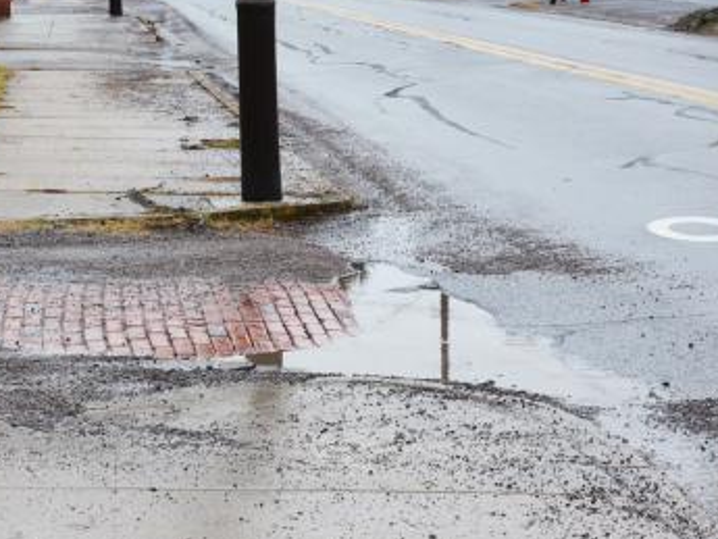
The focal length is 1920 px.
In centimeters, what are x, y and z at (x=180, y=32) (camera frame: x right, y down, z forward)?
(-381, -506, 4080)

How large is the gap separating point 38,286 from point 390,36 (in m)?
23.8

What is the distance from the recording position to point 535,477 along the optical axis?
21.8 feet

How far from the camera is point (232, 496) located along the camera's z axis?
626 cm

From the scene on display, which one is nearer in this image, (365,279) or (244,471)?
(244,471)

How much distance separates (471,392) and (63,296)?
8.90 ft

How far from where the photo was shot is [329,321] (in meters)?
9.31

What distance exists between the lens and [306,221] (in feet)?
41.0

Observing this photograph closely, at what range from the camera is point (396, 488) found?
6443mm

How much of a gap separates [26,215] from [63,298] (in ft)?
9.27

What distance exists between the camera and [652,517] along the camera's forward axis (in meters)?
6.23

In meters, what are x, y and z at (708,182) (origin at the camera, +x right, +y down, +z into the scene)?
(2.47, -0.62, 14.06)

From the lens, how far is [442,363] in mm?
8450

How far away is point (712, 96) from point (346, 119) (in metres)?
3.86

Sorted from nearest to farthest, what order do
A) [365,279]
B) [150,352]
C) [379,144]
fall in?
[150,352]
[365,279]
[379,144]

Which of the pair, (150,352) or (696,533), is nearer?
(696,533)

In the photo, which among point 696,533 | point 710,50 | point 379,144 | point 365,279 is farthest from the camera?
point 710,50

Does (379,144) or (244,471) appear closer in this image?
(244,471)

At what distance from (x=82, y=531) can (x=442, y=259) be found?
561cm

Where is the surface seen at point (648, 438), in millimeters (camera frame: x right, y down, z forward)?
(1067, 628, 7288)

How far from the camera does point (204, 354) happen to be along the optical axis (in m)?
8.44

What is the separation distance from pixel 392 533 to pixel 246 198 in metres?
6.88

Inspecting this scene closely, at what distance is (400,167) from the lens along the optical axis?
50.9ft
